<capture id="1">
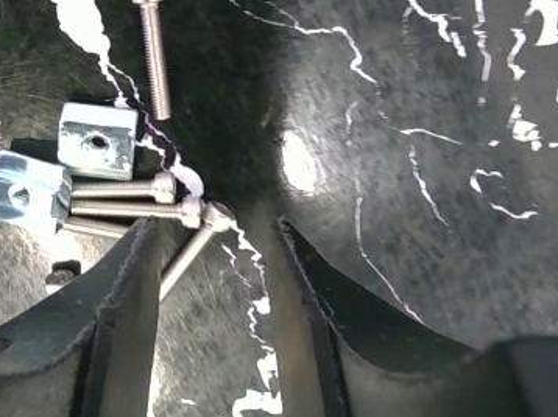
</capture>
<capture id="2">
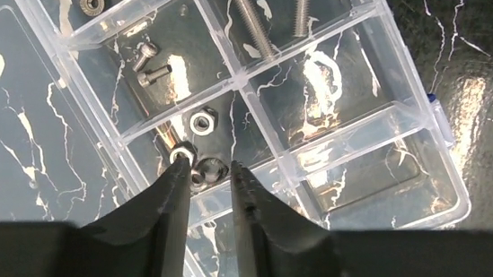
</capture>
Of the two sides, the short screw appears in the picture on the left.
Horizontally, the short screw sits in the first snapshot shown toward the left.
